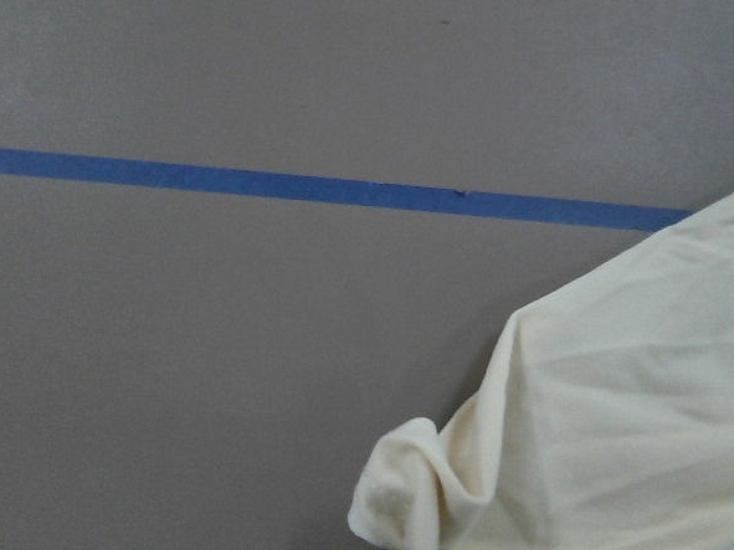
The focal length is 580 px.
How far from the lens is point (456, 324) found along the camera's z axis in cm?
20.0

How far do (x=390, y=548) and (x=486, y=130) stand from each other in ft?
0.501

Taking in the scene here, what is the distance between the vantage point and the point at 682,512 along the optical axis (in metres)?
0.181

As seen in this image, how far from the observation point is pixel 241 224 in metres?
0.207

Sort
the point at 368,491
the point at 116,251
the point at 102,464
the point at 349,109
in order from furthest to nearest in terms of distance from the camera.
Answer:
the point at 349,109 > the point at 116,251 > the point at 102,464 > the point at 368,491

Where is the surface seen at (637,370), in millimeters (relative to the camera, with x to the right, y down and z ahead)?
(92, 32, 195)

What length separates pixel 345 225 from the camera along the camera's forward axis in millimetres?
210

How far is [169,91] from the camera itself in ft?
0.729

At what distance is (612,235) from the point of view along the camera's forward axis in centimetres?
21.5

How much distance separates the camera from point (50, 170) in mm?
209

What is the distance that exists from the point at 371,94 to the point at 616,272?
114 mm

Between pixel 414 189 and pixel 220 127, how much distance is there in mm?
77

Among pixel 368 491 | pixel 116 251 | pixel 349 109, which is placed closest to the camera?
pixel 368 491

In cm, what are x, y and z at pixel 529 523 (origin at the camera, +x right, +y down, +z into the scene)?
(5.0, 7.7, 17.9)

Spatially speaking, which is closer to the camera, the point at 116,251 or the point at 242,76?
the point at 116,251

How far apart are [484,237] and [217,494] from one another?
0.411ft

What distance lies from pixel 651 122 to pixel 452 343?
0.125 m

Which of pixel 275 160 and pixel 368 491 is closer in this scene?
pixel 368 491

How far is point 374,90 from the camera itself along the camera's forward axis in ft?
0.748

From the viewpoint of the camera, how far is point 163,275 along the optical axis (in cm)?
20.0

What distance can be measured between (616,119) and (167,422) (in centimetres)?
20.2

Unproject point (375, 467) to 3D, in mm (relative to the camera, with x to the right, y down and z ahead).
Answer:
(2, 54, 162)
